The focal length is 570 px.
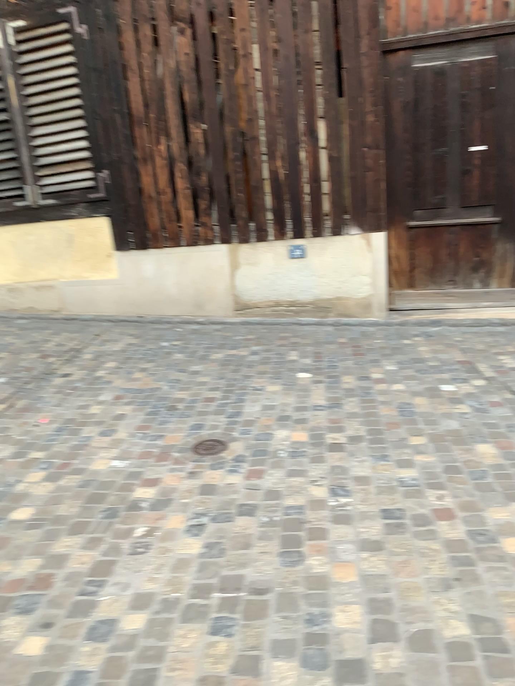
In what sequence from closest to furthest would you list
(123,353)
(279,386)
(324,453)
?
(324,453), (279,386), (123,353)

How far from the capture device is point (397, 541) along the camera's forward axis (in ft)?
7.03

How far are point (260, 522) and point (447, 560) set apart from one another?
738 mm

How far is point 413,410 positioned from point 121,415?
1.75 meters

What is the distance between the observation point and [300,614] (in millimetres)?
1841

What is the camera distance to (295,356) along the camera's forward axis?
4383 mm

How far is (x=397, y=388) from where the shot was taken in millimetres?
3602

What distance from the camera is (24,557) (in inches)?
89.3

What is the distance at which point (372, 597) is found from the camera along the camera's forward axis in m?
1.88

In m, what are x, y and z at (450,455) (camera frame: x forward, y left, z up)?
(2.72, -0.91, -0.54)

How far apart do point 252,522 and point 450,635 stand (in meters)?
0.89

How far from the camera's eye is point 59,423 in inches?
136

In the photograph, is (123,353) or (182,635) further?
(123,353)

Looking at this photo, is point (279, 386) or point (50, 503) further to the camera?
point (279, 386)

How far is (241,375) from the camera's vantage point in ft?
13.3

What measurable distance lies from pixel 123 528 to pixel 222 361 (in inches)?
81.9

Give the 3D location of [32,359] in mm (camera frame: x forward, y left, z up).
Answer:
(4613, 1822, -146)

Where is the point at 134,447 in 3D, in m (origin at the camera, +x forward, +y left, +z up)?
(3.10, 0.67, -0.58)

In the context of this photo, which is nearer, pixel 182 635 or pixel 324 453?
pixel 182 635

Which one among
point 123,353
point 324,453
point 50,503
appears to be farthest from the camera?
point 123,353

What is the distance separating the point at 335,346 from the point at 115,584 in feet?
9.44

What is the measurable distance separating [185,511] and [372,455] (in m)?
0.95

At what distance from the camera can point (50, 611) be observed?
1.97 meters
